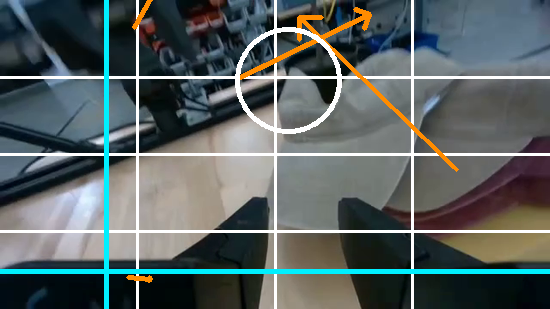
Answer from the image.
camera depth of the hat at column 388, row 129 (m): 0.233
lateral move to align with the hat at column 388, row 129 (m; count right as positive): 0.082
